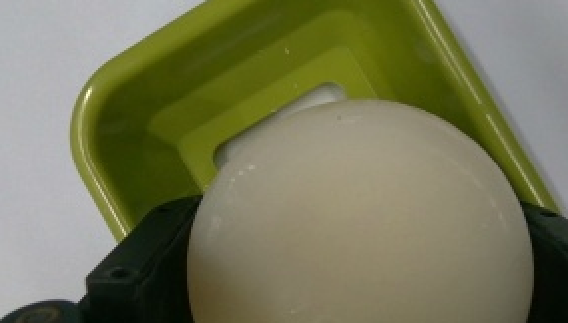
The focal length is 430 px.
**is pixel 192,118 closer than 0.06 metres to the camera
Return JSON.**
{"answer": false}

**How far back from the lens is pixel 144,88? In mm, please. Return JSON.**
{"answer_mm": 109}

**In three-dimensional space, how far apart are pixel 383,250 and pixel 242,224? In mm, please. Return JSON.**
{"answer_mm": 24}

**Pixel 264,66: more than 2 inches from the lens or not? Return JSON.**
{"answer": true}

